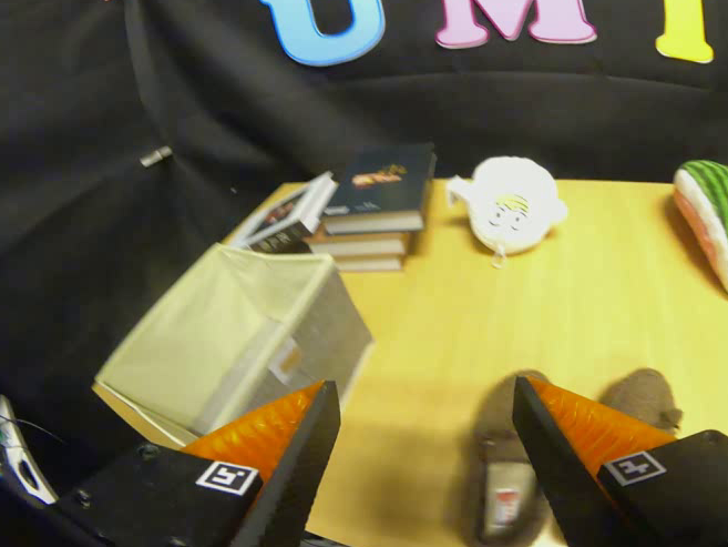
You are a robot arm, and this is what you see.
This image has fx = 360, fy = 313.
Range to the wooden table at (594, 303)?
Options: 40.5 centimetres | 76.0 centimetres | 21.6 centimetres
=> 40.5 centimetres
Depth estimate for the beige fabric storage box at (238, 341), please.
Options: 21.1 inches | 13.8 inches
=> 21.1 inches
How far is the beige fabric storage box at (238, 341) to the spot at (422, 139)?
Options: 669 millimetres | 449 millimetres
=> 669 millimetres
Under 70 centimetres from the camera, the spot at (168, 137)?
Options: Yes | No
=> No
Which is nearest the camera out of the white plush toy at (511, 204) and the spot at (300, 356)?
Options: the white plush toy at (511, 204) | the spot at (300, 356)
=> the spot at (300, 356)
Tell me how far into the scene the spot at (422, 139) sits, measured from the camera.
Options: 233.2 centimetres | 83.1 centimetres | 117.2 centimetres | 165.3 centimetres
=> 83.1 centimetres
